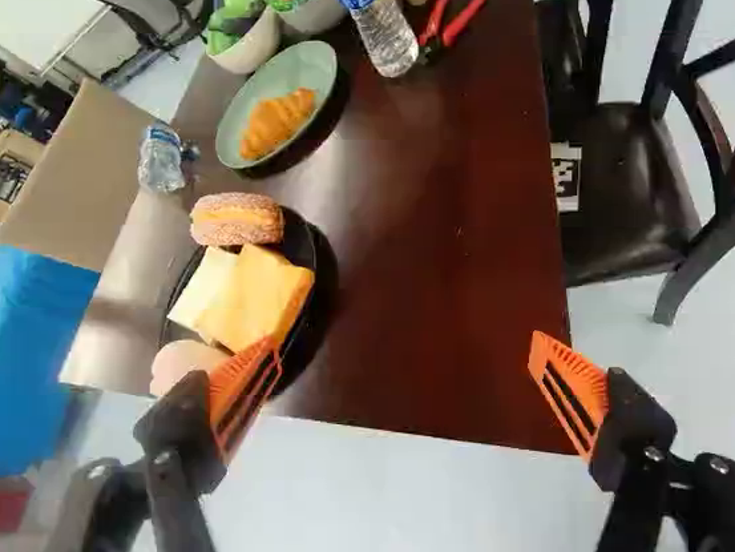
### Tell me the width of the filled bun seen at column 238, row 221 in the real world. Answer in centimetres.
Something like 6.2 cm.

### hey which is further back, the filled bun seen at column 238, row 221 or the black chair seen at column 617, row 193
The black chair is the farther one.

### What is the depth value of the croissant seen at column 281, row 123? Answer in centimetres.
Depth: 46.1 cm.

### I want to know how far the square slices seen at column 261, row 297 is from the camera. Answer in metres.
0.327 m from the camera.

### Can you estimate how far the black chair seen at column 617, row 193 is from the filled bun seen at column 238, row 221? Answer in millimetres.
593 mm

